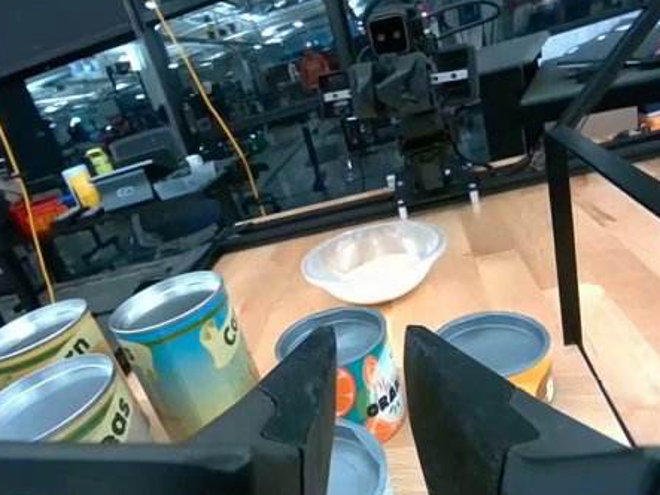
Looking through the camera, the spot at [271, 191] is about 143 inches away.
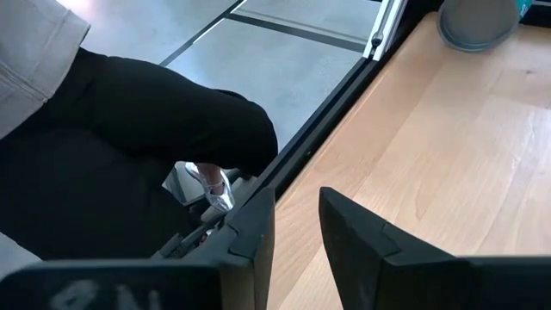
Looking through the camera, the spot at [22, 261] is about 44 inches away.
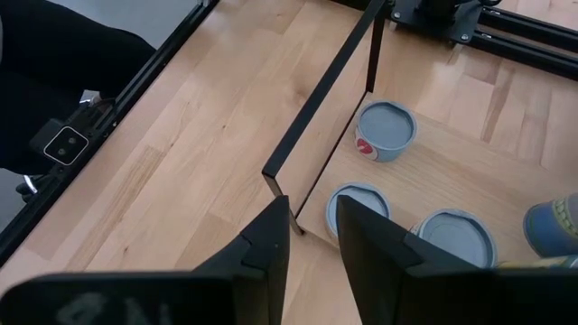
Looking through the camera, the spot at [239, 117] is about 16 inches away.
